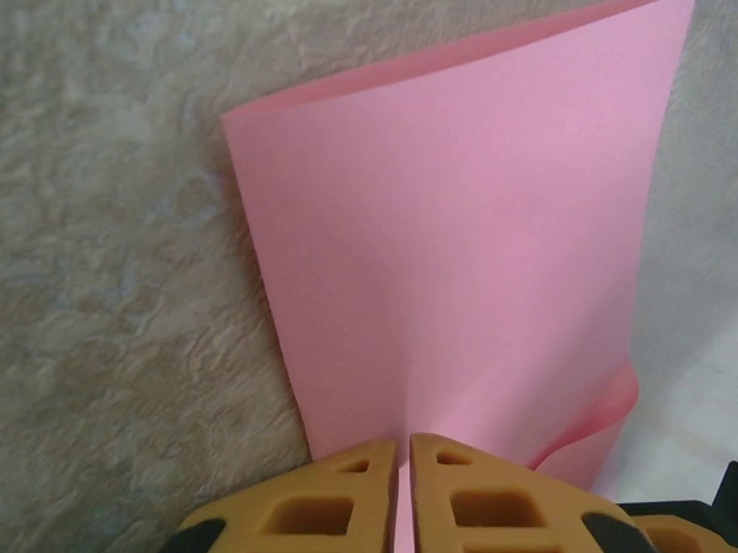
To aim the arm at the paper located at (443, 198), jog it 0in to the right and 2in up.
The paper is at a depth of 3in.
